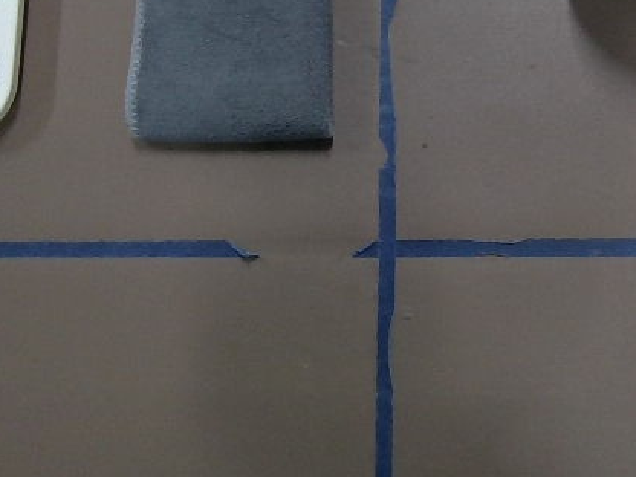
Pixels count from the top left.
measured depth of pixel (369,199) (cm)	39.7
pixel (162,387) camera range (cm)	41.7
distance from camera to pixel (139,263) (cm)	42.2
